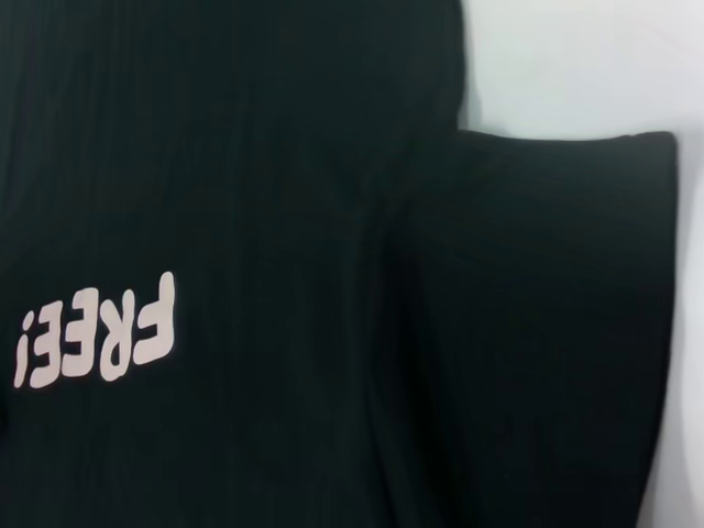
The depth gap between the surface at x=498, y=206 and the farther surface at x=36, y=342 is 20 centimeters.
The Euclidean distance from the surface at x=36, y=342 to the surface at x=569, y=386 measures 36 centimeters.
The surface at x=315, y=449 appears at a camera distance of 28 centimeters.
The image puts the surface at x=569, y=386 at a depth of 22 centimeters.
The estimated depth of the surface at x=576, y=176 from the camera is 23 centimeters.
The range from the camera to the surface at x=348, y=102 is 31 centimeters.
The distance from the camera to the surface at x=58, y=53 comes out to 53 centimeters.
